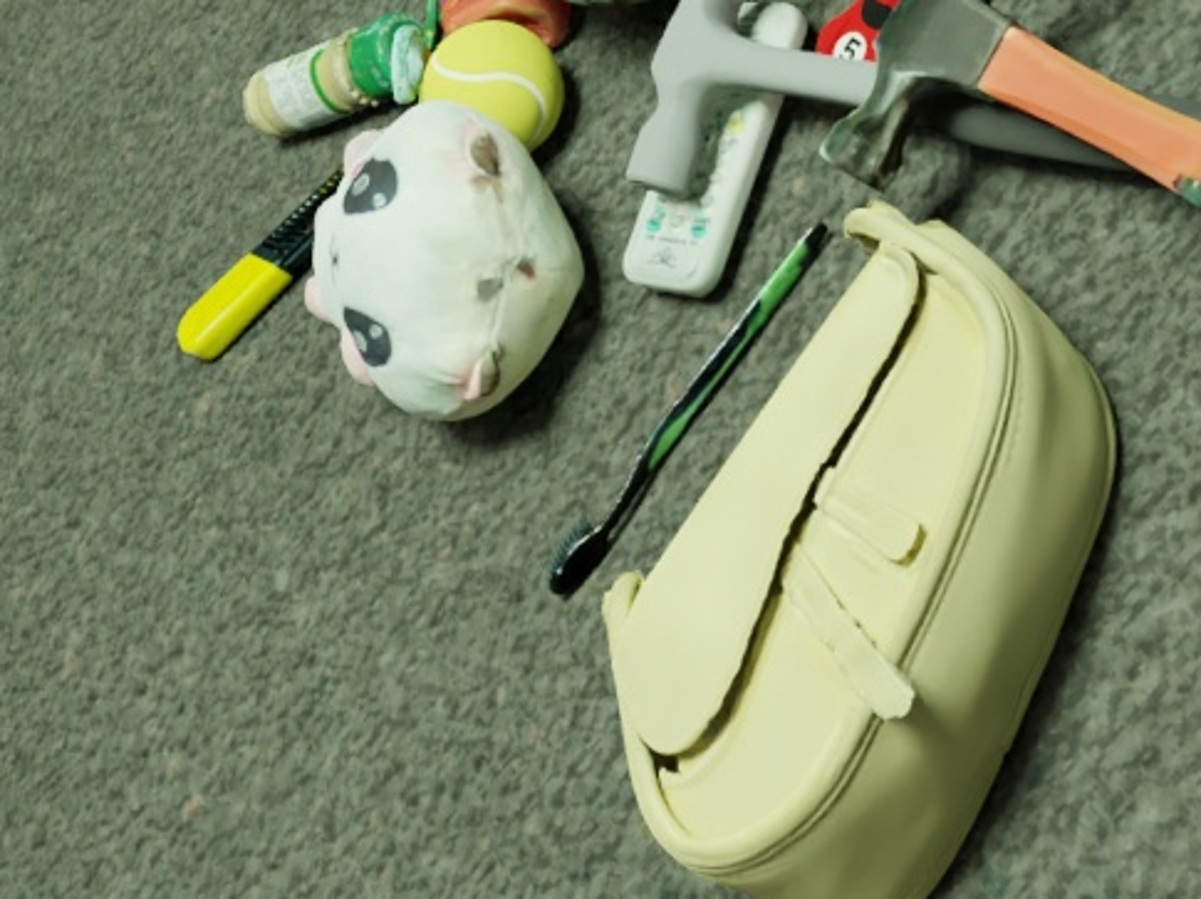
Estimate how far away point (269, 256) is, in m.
1.125
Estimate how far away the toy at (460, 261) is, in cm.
101.2
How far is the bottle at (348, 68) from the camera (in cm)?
115.5
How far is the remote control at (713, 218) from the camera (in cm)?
97.3
